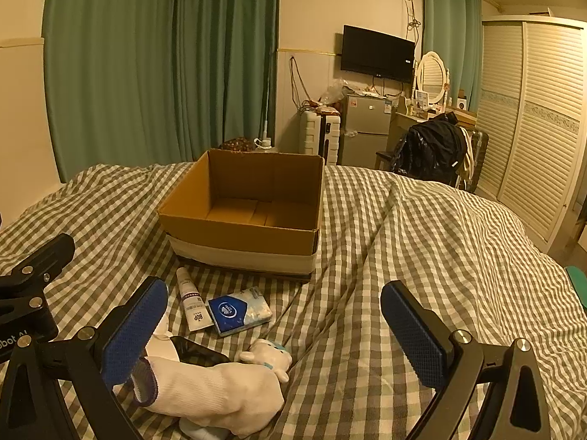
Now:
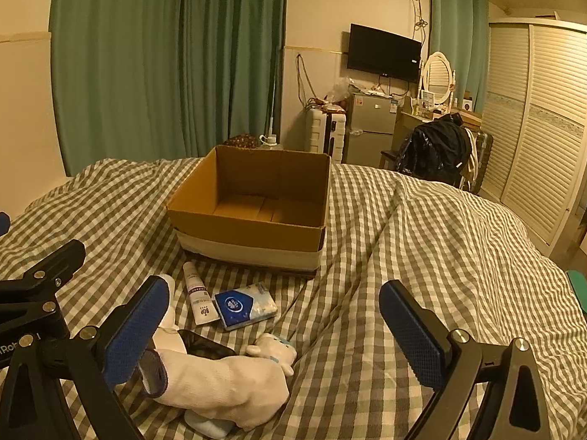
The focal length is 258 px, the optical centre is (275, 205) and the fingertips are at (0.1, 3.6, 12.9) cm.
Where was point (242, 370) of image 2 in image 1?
[234, 377]
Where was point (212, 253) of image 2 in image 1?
[205, 258]
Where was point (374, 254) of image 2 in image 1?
[369, 256]
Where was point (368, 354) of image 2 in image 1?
[364, 360]
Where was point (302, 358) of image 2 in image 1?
[297, 364]
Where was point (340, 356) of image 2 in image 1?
[336, 361]
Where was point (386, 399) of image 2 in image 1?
[383, 407]
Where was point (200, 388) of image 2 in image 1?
[191, 396]
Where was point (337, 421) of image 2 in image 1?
[332, 430]
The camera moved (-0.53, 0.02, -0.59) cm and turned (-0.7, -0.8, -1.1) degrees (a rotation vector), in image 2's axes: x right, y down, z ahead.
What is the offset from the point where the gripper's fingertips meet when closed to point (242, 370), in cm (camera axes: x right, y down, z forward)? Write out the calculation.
In image 1: (234, 377)
Lens distortion: too large to triangulate
Depth ≈ 17.6 cm
Right of the camera ≈ -2.7 cm
Down from the camera ≈ 13.3 cm
Offset = (right, down, depth) - fingertips = (-2.7, 13.3, 17.6) - (0.1, 3.6, 12.9) = (-2.8, 9.7, 4.7) cm
Between the fingers? no
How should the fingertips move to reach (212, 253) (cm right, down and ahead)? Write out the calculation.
In image 1: (205, 258)
Lens distortion: small
Without the rotation = (205, 258) rotated by (0.7, 0.8, 1.1) degrees = (208, 253)
Disparity in x = 208 - 212 = -4 px, too small to triangulate
Depth ≈ 36.6 cm
Right of the camera ≈ -9.2 cm
Down from the camera ≈ 7.1 cm
Offset = (right, down, depth) - fingertips = (-9.2, 7.1, 36.6) - (0.1, 3.6, 12.9) = (-9.3, 3.5, 23.7) cm
Between the fingers? no
